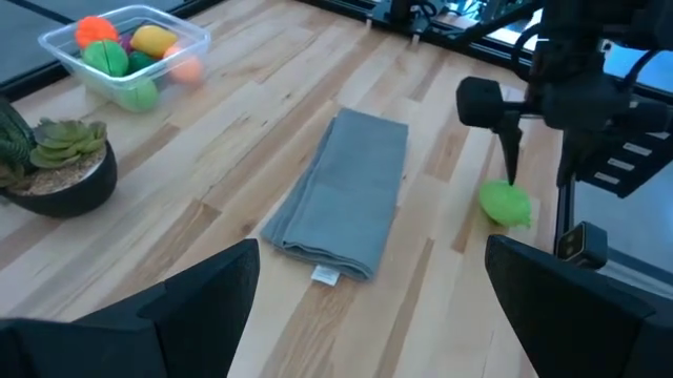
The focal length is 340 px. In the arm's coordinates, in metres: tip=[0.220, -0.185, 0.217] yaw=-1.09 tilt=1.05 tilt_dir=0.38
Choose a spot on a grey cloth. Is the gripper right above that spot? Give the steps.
Grey cloth: pixel (328, 227)
Going straight down, the gripper lands: below the picture
Offset right in the picture ~ 0.011 m
Offset up in the picture ~ 0.149 m
Picture right, in the arm's axes = (cos(yaw), sin(yaw)) = (cos(-1.09), sin(-1.09)) = (0.462, -0.887)
Picture up, in the arm's axes = (-sin(yaw), cos(yaw)) = (0.887, 0.462)
Move = offset right * picture right + offset up * picture up = 0.011 * (0.462, -0.887) + 0.149 * (0.887, 0.462) = (0.137, 0.059) m
Target = tip + move = (0.220, -0.185) + (0.137, 0.059) = (0.357, -0.126) m
Distance to move = sqrt(0.137**2 + 0.059**2) = 0.149 m
Lined up (within 0.02 m)? 0.149 >= 0.02, so no
